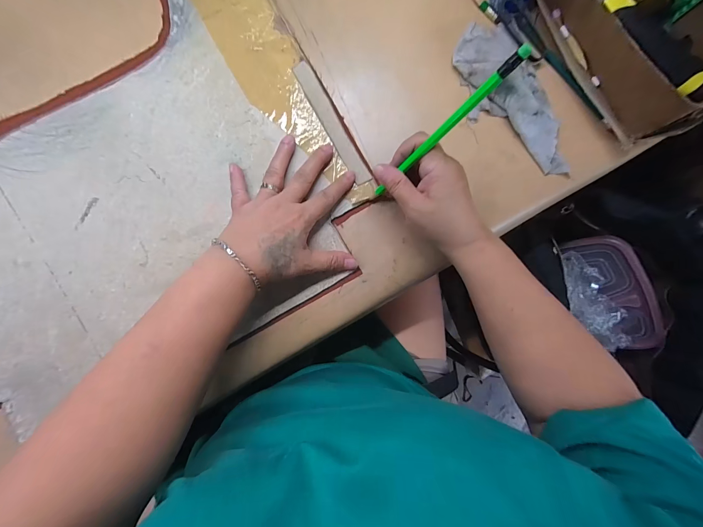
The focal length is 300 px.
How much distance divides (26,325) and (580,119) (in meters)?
0.586

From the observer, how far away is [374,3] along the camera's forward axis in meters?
0.315

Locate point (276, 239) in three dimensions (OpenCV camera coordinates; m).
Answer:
(-0.064, -0.020, 0.254)

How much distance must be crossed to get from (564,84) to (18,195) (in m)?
0.551

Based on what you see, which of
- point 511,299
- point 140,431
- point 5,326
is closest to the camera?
point 140,431

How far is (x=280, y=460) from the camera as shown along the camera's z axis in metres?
0.164

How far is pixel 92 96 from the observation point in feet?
0.930

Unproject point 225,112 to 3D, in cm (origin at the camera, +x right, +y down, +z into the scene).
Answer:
(-12.3, -14.9, 29.2)

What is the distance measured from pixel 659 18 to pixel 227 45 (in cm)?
42.1

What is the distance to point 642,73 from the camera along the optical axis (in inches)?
10.96

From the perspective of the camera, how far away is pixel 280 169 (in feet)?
0.941

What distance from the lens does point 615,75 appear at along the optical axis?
30.2 cm

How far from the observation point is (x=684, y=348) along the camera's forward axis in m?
0.402

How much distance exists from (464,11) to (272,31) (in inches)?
8.06

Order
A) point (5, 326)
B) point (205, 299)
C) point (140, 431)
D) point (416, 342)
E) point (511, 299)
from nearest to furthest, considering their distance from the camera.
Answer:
point (140, 431), point (205, 299), point (511, 299), point (5, 326), point (416, 342)

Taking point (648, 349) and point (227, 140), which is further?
point (648, 349)

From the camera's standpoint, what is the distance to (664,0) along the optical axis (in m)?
0.278

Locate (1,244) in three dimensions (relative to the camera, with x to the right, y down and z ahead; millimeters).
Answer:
(-318, -18, 271)

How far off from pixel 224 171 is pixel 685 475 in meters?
0.400

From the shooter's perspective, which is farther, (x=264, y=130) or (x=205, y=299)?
(x=264, y=130)

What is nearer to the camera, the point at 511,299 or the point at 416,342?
the point at 511,299

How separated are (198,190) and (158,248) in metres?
0.068

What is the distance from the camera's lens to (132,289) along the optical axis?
0.282 metres
